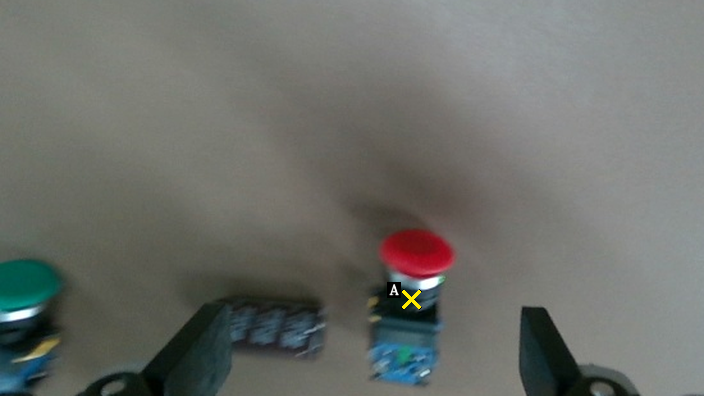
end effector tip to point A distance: 0.099 metres.
